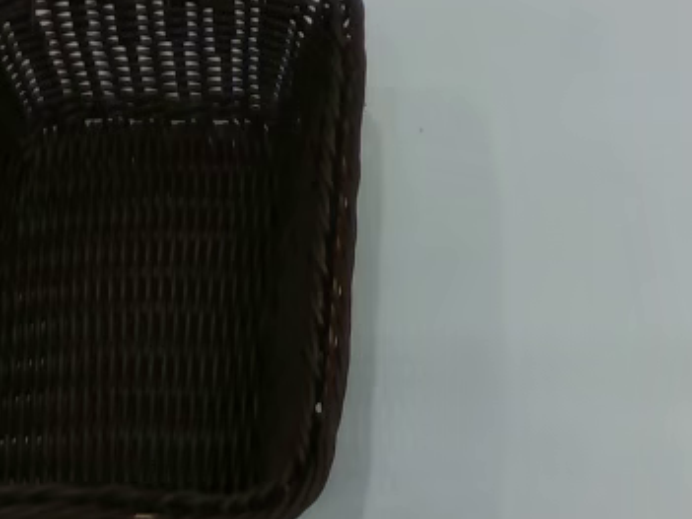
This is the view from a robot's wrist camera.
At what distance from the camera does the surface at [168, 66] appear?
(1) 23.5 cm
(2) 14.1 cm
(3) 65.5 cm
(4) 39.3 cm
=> 3
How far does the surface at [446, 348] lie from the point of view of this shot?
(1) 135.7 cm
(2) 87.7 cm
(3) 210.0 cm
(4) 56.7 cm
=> 4
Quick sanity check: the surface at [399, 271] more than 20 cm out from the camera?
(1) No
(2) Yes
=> 2
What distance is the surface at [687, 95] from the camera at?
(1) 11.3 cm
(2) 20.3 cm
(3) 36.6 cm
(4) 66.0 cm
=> 4
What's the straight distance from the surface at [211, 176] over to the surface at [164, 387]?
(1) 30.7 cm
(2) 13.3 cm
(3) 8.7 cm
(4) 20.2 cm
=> 2
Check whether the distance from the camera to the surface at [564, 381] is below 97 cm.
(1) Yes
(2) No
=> 1
